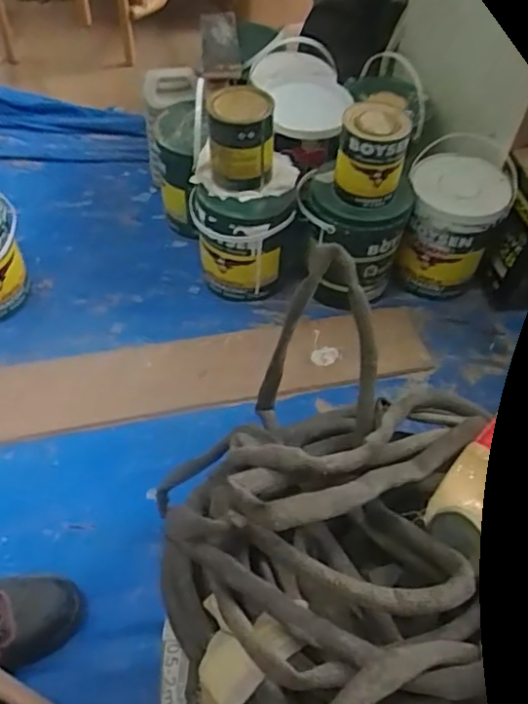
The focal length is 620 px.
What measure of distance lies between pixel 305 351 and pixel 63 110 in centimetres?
85.3

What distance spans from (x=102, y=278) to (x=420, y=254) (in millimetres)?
604

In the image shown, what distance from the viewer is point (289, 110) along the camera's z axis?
1.228 m

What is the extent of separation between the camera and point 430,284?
47.02 inches

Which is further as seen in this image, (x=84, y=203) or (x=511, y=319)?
(x=84, y=203)

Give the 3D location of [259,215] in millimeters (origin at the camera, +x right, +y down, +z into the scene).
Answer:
(-7, -227, 1035)

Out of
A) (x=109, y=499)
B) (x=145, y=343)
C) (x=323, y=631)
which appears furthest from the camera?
(x=145, y=343)

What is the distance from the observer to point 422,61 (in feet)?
4.122

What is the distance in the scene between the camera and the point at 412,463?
0.593 metres

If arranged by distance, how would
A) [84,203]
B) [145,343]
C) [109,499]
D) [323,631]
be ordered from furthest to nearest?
[84,203] → [145,343] → [109,499] → [323,631]

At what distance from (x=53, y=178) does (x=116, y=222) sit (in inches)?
7.93

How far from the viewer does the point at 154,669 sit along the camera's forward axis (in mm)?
774

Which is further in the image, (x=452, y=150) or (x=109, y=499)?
(x=452, y=150)

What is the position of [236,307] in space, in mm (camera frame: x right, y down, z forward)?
(-52, -85, 1171)

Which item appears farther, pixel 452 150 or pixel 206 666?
pixel 452 150

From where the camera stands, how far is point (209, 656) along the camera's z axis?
0.468 meters

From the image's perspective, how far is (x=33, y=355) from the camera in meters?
1.080

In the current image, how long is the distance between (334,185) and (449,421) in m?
0.575

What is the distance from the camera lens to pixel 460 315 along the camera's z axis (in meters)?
1.221

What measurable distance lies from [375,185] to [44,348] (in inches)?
24.90

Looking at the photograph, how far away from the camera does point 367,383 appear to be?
0.637m

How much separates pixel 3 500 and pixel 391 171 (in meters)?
0.768

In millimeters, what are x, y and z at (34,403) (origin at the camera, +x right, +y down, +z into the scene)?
(-370, 83, 1001)
